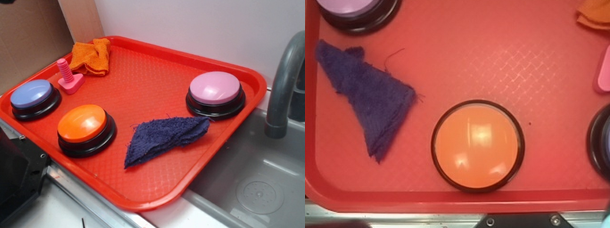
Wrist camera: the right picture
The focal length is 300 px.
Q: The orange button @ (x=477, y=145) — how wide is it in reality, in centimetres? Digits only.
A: 7.7
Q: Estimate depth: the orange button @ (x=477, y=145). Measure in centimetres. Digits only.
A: 24.3
